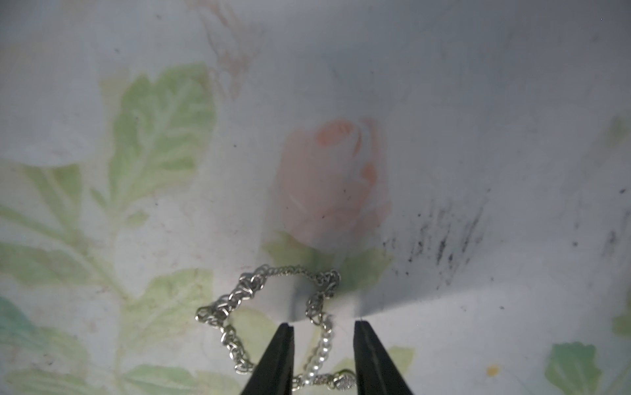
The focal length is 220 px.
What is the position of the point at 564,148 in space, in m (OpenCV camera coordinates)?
(0.091, -0.019, 0.081)

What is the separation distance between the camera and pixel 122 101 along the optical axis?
0.073 meters

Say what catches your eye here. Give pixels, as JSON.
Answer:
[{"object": "jewelry chain", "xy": [246, 284]}]

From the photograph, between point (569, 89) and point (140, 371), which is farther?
point (140, 371)

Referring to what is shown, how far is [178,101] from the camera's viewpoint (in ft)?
0.242

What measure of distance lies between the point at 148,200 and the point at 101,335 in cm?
7.3

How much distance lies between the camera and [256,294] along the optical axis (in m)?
0.097

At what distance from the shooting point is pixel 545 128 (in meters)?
0.079

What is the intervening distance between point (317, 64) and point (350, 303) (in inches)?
3.50

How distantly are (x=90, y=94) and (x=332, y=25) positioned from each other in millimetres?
81

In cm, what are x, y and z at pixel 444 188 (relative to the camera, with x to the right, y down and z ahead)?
(4.9, -0.6, 8.5)

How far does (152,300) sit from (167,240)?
0.030m

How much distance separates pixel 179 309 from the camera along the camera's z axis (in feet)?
0.328

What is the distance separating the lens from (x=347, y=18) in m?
0.068

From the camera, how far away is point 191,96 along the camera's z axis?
7.4cm

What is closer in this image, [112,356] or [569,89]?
[569,89]

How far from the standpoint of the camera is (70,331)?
10.3 centimetres
